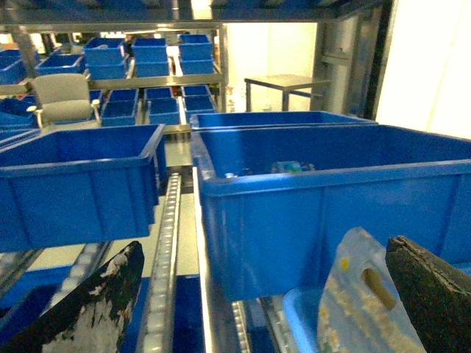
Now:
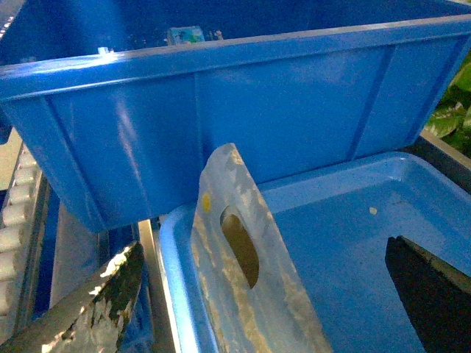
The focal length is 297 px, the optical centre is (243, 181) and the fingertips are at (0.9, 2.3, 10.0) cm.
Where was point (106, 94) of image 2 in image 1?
[274, 196]
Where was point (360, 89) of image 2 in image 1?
[438, 205]
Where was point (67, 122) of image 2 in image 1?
[249, 212]
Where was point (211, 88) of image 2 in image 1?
[333, 198]
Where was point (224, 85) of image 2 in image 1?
[341, 197]
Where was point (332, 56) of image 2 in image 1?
[413, 181]
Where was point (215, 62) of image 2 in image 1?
[338, 181]
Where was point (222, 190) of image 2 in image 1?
[359, 253]
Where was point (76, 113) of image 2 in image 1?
[256, 207]
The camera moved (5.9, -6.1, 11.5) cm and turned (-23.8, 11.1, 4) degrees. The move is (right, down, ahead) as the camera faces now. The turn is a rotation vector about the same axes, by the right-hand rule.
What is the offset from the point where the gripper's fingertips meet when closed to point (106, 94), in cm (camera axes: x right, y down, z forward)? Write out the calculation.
Match in image 1: (274, 196)
Lens distortion: small
Without the rotation = (274, 196) rotated by (23.8, -11.1, -4) degrees = (212, 67)
Parallax in x = 212 - 106 = 106 px
Pixels from centre = 212 - 243 = -31 px
Depth = (focal length * move right - pixels from centre * move ahead) / parallax = (297 * 5.9 - (-31) * 11.5) / 106 = (1752.3 - (-356.5)) / 106 = 2108.8 / 106 = 19.9 cm
Right of the camera = (x - centre x) * depth / focal length = (106 - 243) * 19.9 / 297 = -9.2 cm
Down from the camera = (y - centre y) * depth / focal length = (94 - 181) * 19.9 / 297 = -5.8 cm
From the fingertips = (right, down, depth) - fingertips = (-9.2, -5.8, 19.9) - (0.9, 2.3, 10.0) = (-10.1, -8.1, 9.9) cm
If I closed now, would that point be between the fingertips? no
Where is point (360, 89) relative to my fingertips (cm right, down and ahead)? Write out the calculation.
Match in image 1: (438, 205)
Lens distortion: small, but the point shifts too little to triangulate reliably
Depth by eye ~ 29.3 cm
Right of the camera = (x - centre x) * depth / focal length = (360 - 243) * 29.3 / 297 = 11.5 cm
Down from the camera = (y - centre y) * depth / focal length = (89 - 181) * 29.3 / 297 = -9.1 cm
From the fingertips = (right, down, depth) - fingertips = (11.5, -9.1, 29.3) - (0.9, 2.3, 10.0) = (10.6, -11.4, 19.3) cm
If I closed now, would that point be between the fingertips? no
